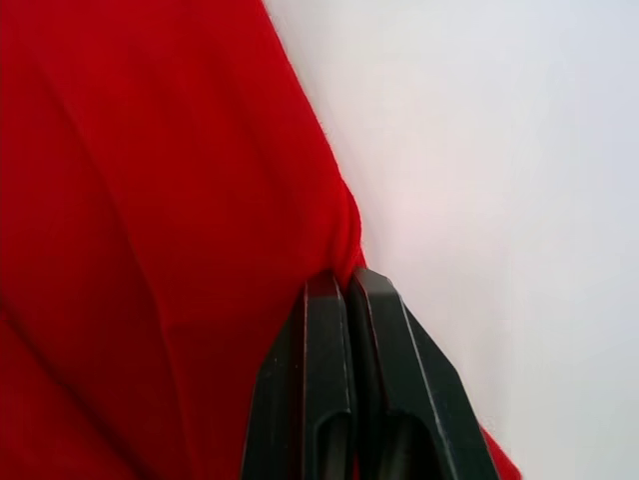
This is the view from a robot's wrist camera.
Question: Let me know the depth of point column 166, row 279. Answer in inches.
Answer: 3.6 inches

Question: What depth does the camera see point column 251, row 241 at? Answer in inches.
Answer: 3.7 inches

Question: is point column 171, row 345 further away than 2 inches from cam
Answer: Yes

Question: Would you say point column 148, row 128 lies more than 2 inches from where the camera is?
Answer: Yes

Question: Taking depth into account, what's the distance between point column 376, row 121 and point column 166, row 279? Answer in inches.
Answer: 2.7 inches

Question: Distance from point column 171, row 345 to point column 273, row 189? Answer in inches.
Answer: 1.8 inches

